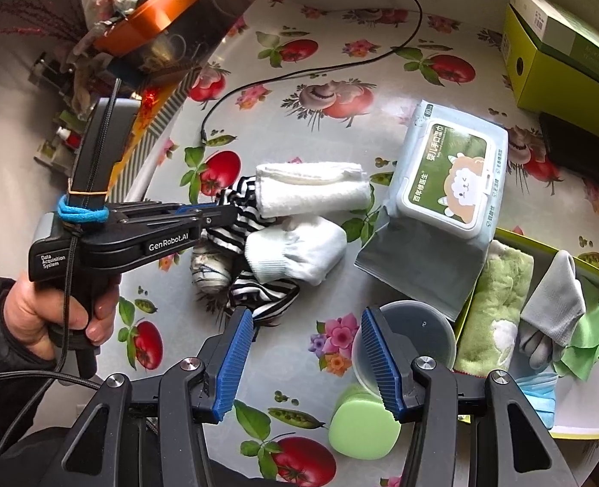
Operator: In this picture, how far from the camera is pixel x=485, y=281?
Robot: 16.0 centimeters
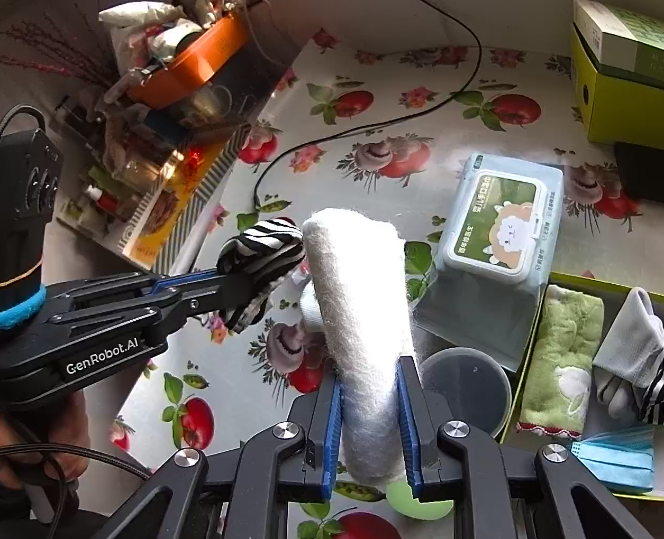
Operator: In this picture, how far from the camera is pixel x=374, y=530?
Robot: 21.2 centimeters
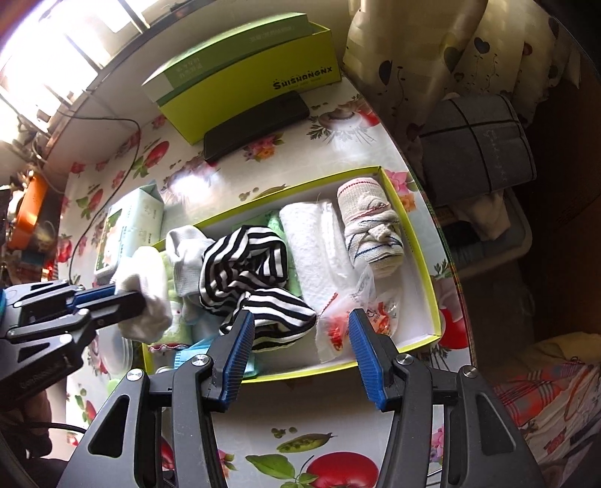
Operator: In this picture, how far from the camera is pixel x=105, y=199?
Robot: 38.2 centimeters
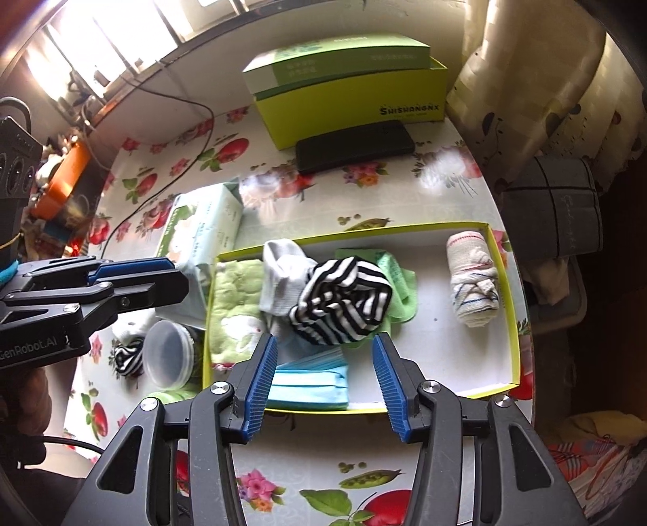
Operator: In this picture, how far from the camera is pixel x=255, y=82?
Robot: 23.9 centimeters
